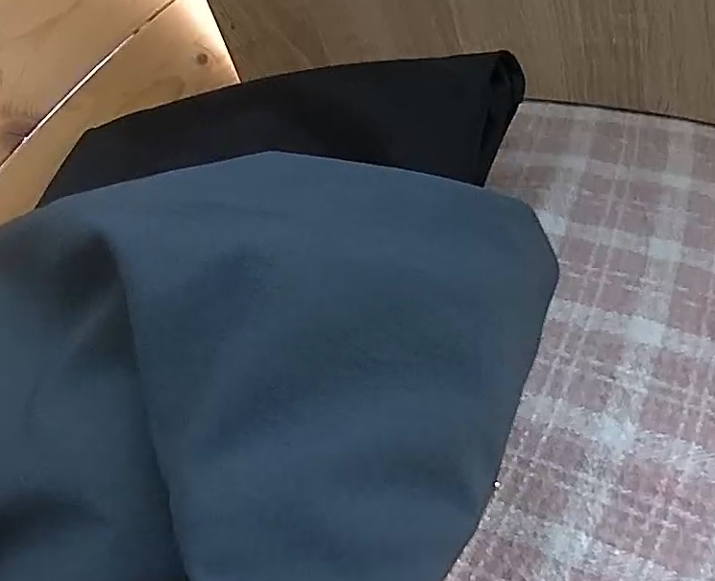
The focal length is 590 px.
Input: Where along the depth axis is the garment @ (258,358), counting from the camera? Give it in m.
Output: approx. 0.108 m
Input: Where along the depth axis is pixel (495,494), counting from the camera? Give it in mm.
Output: approx. 174 mm
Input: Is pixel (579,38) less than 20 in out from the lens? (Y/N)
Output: Y
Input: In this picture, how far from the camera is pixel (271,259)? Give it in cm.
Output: approx. 11.7 cm
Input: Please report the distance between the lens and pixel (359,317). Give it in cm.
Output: approx. 11.2 cm
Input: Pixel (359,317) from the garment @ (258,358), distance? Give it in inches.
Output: approx. 0.8 in
